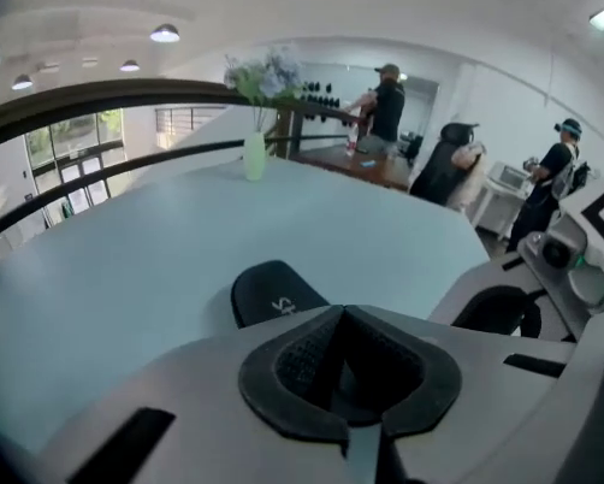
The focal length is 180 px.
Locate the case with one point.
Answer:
(271, 293)

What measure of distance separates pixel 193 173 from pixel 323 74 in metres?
4.76

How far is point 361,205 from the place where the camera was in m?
0.41

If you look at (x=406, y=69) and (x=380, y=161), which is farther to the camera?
(x=406, y=69)

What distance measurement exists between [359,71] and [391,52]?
1.08 m

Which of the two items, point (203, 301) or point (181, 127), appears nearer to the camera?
point (203, 301)

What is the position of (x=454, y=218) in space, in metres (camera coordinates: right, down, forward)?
(0.416, -0.055, 0.390)

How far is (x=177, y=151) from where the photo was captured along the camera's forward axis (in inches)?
20.43

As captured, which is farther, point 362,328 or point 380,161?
point 380,161

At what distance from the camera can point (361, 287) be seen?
22.1 centimetres

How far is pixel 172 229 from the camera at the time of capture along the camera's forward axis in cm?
27.7

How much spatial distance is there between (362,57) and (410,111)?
66.48 inches

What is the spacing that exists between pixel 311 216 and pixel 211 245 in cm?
18.1

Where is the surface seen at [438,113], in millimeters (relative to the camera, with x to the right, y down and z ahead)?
(2524, -2430, 2302)

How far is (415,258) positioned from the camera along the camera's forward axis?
26.5 cm

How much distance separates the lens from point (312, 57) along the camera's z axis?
2.87 metres

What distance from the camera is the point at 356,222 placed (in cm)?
34.3

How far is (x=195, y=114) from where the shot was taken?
12.223 ft
